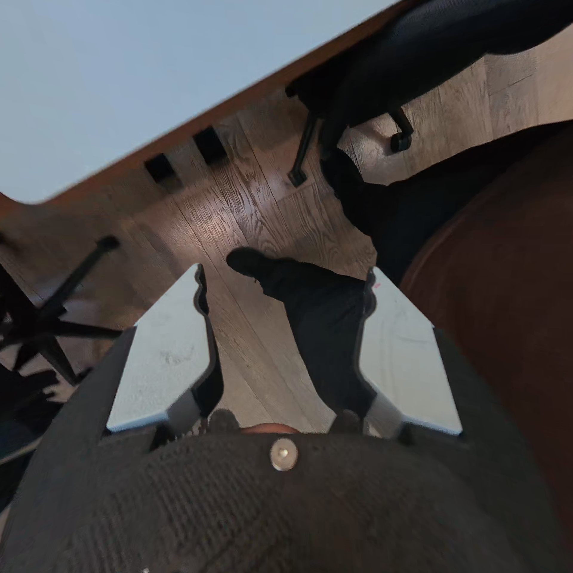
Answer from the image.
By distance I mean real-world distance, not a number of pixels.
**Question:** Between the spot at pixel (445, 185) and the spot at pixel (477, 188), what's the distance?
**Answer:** 4.9 cm

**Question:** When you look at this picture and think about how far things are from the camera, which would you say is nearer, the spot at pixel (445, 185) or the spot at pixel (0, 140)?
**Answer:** The spot at pixel (0, 140)

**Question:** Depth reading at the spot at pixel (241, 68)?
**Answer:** 17.0 cm

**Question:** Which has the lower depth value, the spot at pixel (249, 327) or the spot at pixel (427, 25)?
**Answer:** The spot at pixel (427, 25)

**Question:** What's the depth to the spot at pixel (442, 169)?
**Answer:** 33.4 cm

